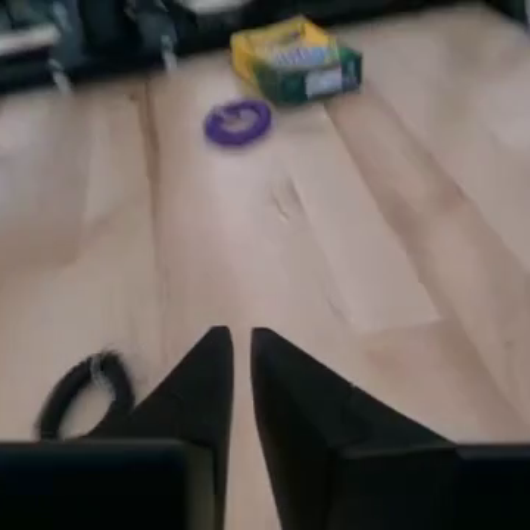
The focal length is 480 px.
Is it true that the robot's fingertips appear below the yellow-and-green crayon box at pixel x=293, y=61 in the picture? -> Yes.
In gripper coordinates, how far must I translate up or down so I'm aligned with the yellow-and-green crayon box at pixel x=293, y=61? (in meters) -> Shift 0.082 meters up.
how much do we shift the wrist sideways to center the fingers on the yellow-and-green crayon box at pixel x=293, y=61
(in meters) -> It's 0.064 meters to the right.
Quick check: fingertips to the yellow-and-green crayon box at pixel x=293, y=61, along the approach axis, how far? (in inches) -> Roughly 12.2 inches.
